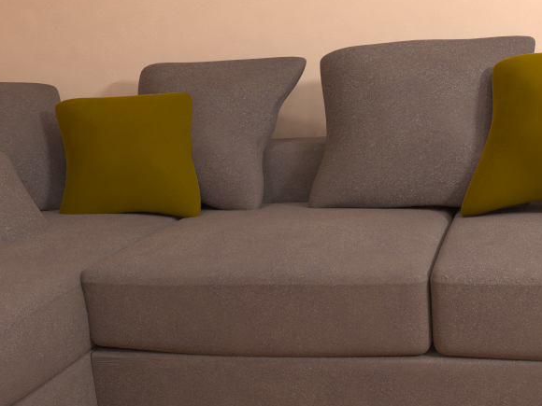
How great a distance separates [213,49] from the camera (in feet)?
12.0

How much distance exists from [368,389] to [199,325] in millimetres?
498

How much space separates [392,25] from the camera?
11.2 ft

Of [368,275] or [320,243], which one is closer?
[368,275]

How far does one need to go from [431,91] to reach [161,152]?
3.28ft

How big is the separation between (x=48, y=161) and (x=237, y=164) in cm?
79

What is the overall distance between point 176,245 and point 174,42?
4.79 feet

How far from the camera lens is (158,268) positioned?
7.67 feet

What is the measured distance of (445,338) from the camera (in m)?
2.11

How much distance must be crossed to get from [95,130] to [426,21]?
1.38m

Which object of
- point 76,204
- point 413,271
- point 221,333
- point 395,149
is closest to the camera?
point 413,271

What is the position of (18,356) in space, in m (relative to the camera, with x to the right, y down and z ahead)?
(-0.63, 0.38, 2.09)

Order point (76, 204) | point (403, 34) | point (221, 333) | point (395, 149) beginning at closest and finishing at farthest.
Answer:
point (221, 333)
point (395, 149)
point (76, 204)
point (403, 34)

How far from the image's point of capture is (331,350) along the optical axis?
2203mm

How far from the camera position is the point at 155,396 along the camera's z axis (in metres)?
2.40

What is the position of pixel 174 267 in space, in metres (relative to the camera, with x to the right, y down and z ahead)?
(-0.27, 0.18, 2.33)

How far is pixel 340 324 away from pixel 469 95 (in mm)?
1013

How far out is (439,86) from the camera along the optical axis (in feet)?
9.09

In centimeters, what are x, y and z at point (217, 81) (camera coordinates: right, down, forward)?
(-20, -46, 322)

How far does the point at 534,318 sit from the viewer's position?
6.63ft

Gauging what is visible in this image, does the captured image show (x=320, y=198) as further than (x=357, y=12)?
No

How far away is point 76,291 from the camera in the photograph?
237 centimetres

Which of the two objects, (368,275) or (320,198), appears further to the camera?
(320,198)
